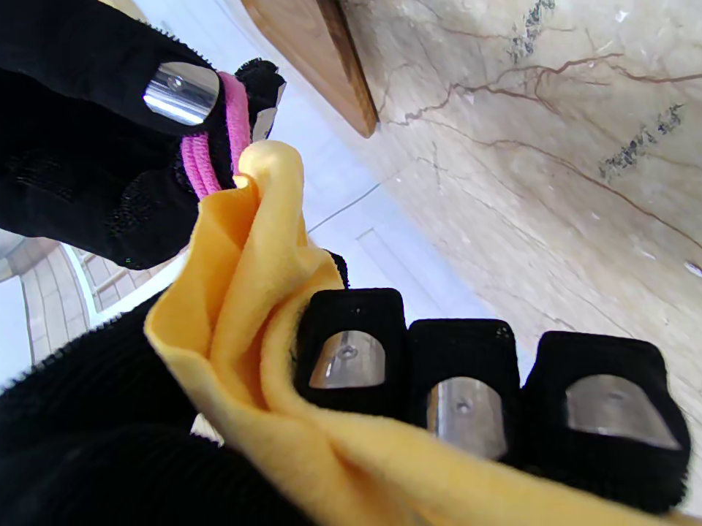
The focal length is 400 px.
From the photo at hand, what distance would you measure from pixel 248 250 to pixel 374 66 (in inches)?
9.90

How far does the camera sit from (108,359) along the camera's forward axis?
0.064 m

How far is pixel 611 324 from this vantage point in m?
0.212

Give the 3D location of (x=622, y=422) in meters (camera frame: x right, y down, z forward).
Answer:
(0.041, 0.024, 0.056)

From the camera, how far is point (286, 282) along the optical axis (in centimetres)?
8.6

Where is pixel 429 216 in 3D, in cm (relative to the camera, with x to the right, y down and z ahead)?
(8.4, -4.9, 42.3)

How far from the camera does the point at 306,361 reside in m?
0.074

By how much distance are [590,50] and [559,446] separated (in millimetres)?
120

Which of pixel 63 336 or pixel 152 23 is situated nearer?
pixel 63 336

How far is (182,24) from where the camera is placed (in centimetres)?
78.9

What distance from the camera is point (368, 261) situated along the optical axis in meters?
0.530

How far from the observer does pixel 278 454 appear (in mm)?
61

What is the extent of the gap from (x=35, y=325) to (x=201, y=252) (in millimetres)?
705

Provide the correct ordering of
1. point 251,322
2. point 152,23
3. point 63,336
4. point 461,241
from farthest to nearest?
1. point 152,23
2. point 63,336
3. point 461,241
4. point 251,322

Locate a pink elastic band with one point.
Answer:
(237,112)

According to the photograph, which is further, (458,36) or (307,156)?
(307,156)

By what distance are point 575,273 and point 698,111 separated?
127 mm

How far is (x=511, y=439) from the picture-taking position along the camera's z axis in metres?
0.060
